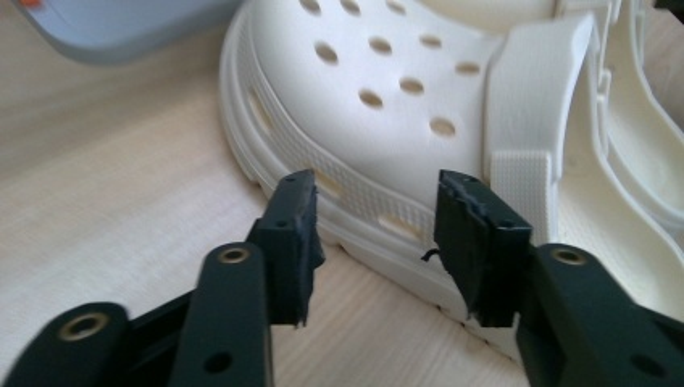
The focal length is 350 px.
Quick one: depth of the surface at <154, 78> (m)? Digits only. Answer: 0.169
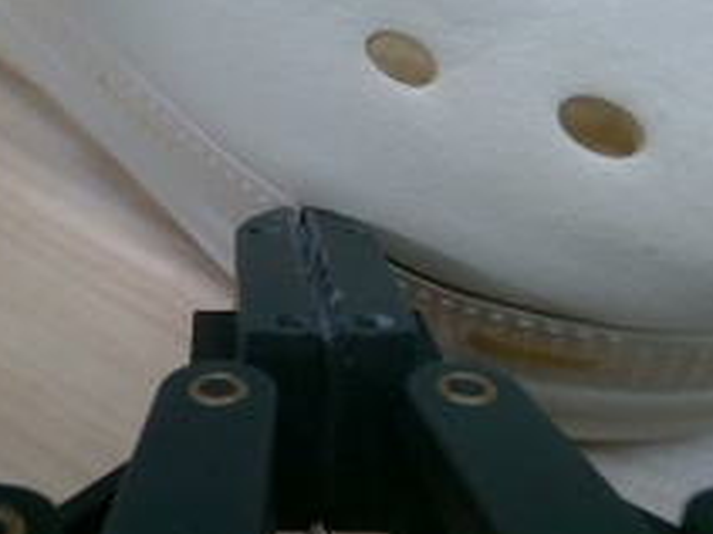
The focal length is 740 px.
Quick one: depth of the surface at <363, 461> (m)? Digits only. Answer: 0.082
